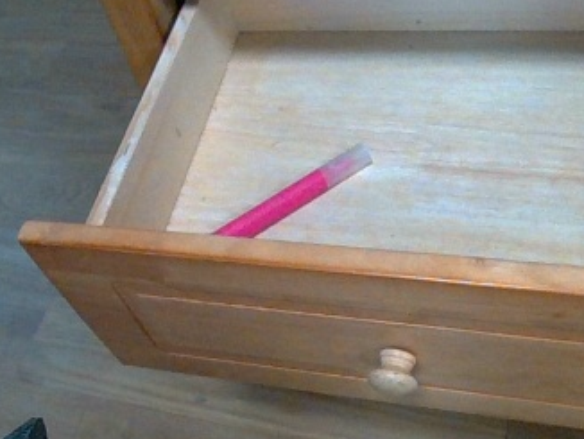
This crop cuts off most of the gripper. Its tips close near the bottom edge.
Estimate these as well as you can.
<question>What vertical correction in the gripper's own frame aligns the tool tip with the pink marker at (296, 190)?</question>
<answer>Down: 10.9 cm</answer>
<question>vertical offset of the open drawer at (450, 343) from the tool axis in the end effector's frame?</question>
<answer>Down: 12.3 cm</answer>
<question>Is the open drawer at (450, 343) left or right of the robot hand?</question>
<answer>Right</answer>
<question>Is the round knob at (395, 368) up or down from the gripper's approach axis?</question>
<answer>Down</answer>
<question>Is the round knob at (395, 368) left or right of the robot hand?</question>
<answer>Right</answer>
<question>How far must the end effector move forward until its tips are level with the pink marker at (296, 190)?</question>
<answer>~34.3 cm</answer>
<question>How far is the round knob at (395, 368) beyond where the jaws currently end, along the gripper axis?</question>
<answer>~21.0 cm</answer>
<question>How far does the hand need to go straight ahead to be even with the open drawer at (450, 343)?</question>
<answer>~19.7 cm</answer>
